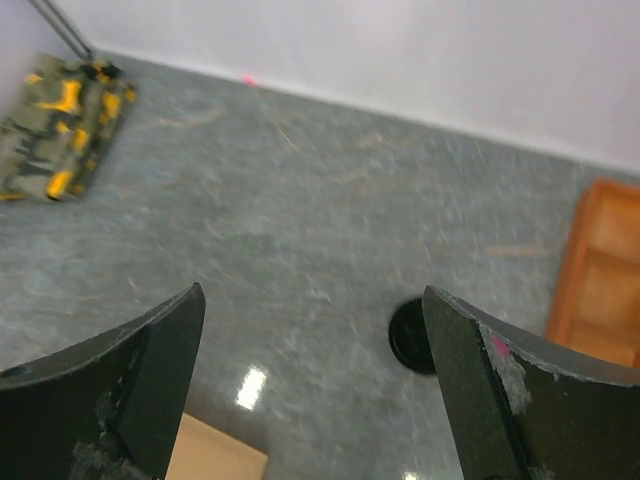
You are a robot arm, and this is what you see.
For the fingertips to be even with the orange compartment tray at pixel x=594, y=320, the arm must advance 131 millimetres.
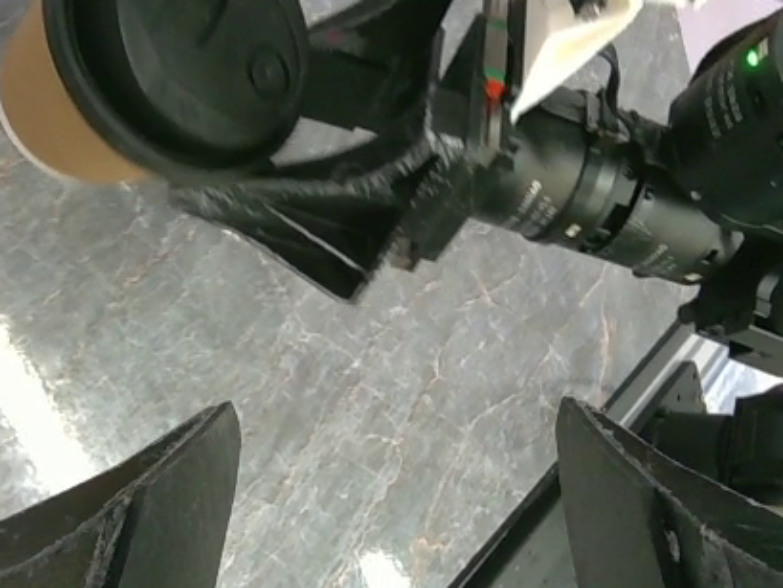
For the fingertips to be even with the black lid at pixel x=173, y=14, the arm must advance 122 millimetres.
